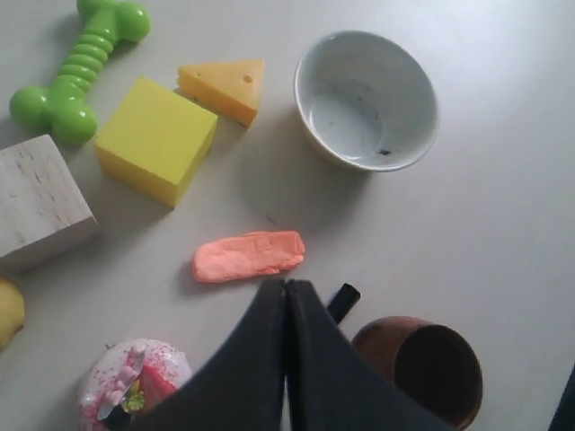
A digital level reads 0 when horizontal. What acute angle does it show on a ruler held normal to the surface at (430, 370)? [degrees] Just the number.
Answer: 25
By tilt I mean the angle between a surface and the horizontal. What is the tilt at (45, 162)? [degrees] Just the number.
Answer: 2
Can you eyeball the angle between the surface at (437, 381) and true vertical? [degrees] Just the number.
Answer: 20
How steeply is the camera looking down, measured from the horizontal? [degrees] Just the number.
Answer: 69
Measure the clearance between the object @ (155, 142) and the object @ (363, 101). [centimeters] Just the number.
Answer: 6.6
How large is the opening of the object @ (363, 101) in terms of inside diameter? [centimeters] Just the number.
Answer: 11.7
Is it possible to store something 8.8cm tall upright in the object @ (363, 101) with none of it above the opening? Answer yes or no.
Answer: no
